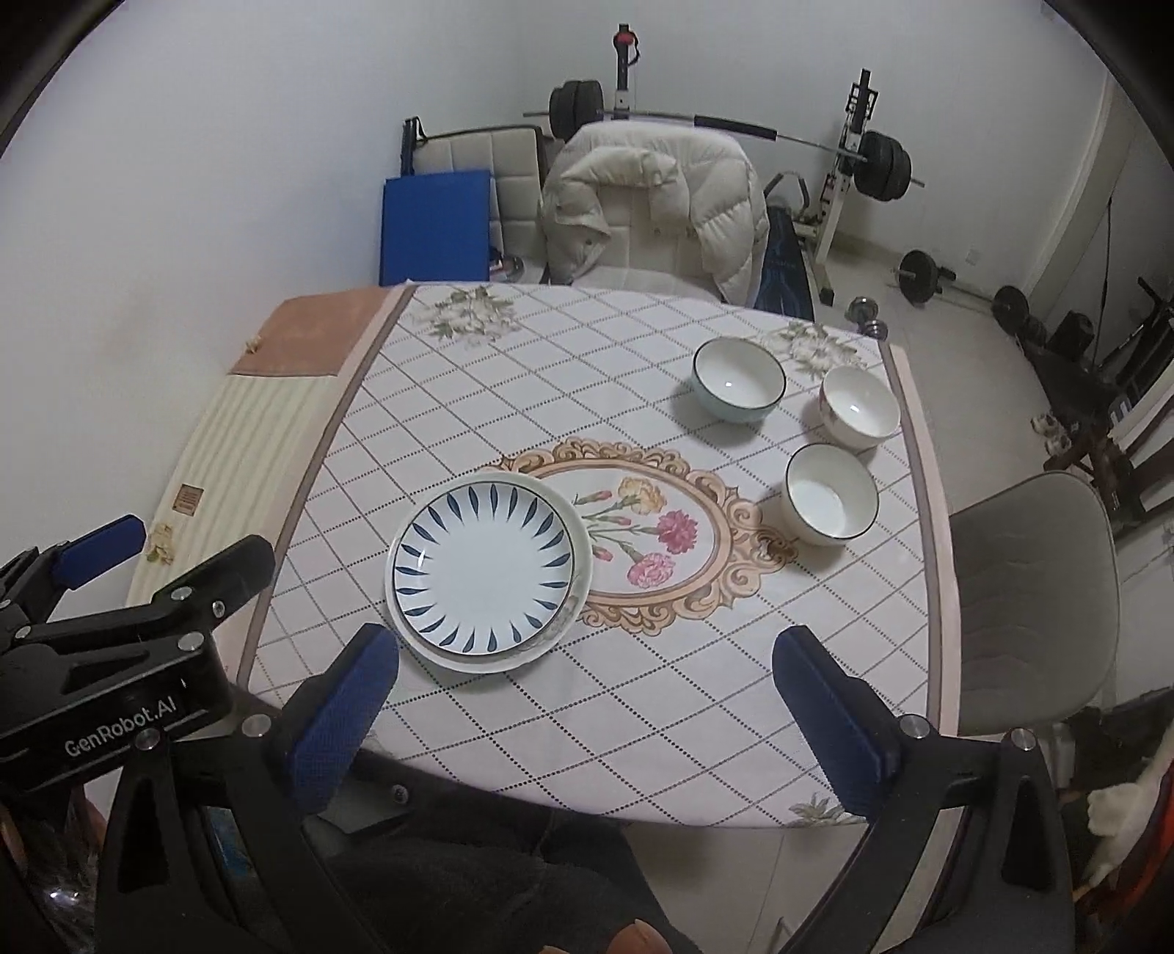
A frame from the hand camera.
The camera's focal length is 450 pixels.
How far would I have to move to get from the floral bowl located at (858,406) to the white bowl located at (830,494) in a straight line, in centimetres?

About 14.2 cm.

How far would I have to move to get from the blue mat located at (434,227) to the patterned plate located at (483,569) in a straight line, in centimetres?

About 96.0 cm.

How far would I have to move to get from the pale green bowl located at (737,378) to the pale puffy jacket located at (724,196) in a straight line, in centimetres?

About 65.0 cm.

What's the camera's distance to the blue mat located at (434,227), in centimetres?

About 94.9 cm.

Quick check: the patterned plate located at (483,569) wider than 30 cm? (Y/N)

N.

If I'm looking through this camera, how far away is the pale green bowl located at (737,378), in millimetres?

About 518 mm.

